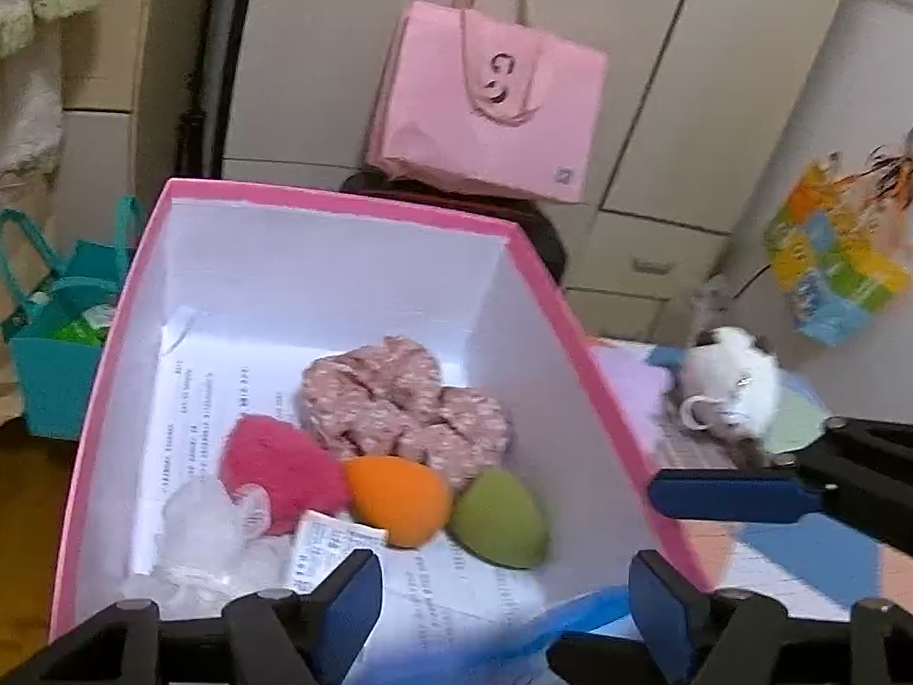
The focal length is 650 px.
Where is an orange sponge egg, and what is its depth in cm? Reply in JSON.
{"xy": [397, 497], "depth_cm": 29.8}
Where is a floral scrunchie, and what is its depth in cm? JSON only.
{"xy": [406, 415], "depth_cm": 33.9}
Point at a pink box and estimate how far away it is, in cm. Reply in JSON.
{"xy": [336, 202], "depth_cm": 33.4}
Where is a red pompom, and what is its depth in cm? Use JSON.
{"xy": [280, 471], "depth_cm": 27.8}
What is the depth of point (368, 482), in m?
0.297
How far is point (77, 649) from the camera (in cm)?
7.3
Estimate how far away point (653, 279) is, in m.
1.354
